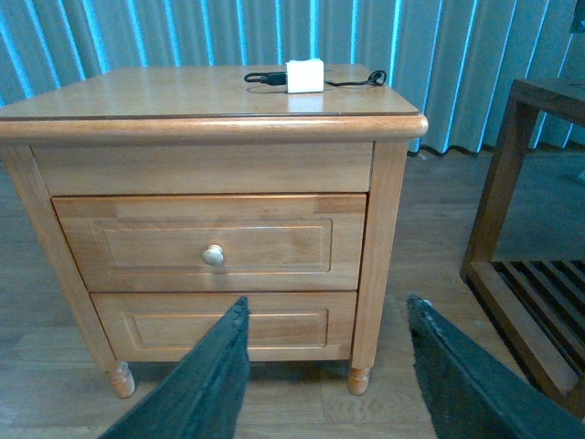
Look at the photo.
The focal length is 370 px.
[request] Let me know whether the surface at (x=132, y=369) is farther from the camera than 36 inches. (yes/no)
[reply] No
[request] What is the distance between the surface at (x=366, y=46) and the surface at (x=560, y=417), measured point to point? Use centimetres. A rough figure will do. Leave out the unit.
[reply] 150
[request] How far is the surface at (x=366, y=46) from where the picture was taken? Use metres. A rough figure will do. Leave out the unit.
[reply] 1.36
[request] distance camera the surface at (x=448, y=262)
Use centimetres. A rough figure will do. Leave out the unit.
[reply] 97
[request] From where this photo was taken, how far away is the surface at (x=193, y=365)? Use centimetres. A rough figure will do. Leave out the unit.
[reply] 7
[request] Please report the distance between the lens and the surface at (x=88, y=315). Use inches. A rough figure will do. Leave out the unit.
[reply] 21
